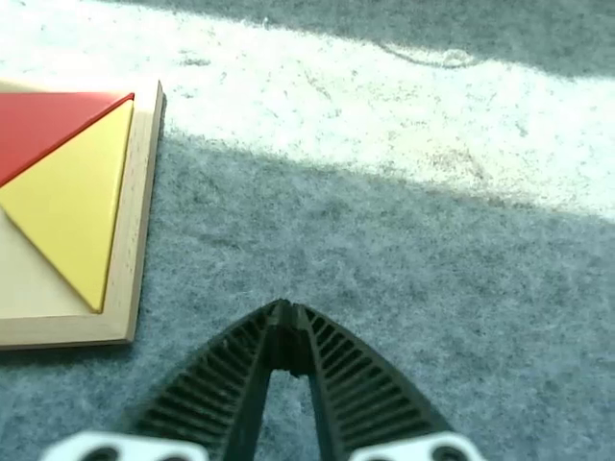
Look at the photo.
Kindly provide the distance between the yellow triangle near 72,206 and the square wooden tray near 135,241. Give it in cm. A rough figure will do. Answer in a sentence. The yellow triangle near 72,206 and the square wooden tray near 135,241 are 3 centimetres apart.
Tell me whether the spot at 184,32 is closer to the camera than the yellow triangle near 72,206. No
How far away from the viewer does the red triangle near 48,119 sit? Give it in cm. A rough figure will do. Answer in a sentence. The distance between the lens and the red triangle near 48,119 is 18 centimetres.
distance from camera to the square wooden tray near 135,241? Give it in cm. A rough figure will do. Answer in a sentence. The distance between the lens and the square wooden tray near 135,241 is 17 centimetres.
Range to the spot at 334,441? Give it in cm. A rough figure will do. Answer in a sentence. The estimated depth of the spot at 334,441 from the camera is 8 centimetres.
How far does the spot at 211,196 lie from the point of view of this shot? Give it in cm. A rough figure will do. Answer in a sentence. The spot at 211,196 lies at roughly 18 centimetres from the camera.
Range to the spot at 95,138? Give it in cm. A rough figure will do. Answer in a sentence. The photo places the spot at 95,138 at a depth of 18 centimetres.
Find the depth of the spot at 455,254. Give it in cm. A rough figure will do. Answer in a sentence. Relative to the camera, the spot at 455,254 sits at a depth of 18 centimetres.
